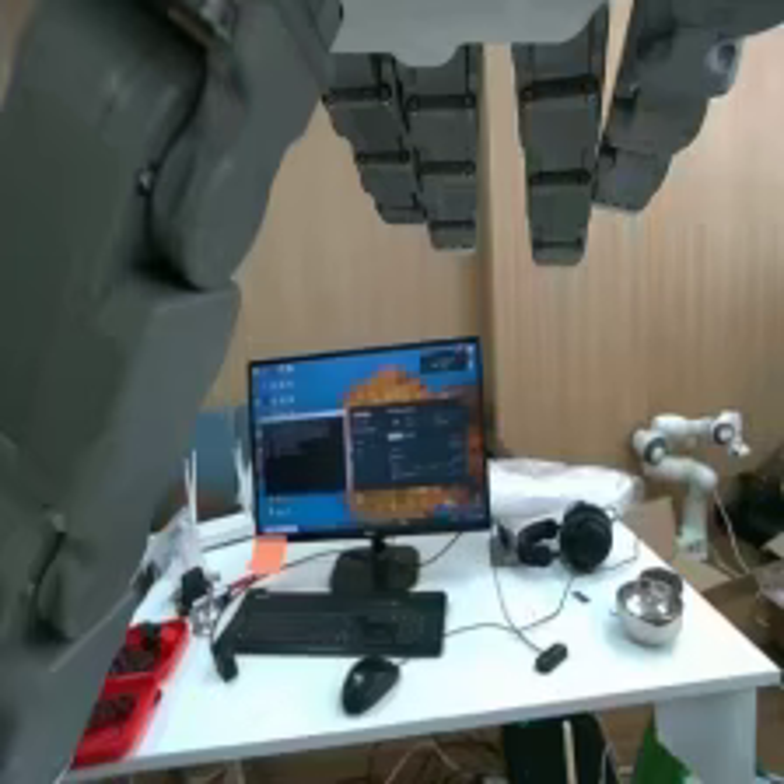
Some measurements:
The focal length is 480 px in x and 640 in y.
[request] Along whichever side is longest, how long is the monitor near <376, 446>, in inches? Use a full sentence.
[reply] Along its longest axis, the monitor near <376, 446> measures 21.0 inches.
